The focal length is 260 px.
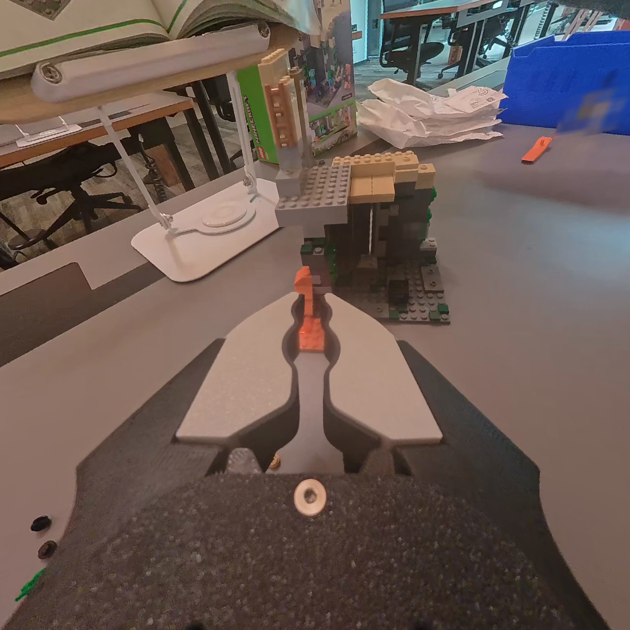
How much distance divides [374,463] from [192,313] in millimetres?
245

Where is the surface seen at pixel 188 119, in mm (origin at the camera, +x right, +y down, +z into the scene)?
(-750, -1160, 1566)

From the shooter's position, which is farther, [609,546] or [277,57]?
[277,57]

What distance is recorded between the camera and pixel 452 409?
7.1 cm

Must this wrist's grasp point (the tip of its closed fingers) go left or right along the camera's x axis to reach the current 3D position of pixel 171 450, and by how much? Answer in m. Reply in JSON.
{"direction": "left", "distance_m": 0.031}

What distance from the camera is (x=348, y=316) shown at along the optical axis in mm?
107

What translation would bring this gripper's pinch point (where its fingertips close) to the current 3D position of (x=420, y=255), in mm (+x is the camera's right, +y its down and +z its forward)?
(105, -49, 116)

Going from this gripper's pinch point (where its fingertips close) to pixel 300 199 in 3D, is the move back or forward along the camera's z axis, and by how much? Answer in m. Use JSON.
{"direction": "forward", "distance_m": 0.037}

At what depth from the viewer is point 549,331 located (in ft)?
0.66

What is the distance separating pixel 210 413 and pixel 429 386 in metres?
0.06

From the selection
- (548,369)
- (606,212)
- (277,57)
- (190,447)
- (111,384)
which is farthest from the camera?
(606,212)

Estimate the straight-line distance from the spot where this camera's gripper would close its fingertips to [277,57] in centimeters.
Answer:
14.2

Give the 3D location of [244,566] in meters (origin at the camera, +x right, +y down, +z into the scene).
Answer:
(-0.011, 0.039, 0.041)

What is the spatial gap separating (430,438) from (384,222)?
20.4cm

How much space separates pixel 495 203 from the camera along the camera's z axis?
12.58 inches

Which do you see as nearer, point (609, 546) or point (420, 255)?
point (609, 546)

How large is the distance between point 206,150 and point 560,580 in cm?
211.2

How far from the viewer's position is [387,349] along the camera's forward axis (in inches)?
3.57

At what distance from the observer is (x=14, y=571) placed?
0.14m

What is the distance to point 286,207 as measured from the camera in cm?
17.4

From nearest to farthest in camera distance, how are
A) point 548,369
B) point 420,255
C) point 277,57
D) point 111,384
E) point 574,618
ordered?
point 574,618, point 277,57, point 548,369, point 111,384, point 420,255

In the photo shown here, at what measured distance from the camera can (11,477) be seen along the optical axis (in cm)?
17.7

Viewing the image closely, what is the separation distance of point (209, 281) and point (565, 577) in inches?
11.92

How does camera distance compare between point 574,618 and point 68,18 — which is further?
point 68,18

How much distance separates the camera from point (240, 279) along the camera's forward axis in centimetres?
28.5

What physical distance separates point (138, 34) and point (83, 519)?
1.032ft

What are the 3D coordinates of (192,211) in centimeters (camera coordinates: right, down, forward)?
(-18.2, -15.5, 39.4)
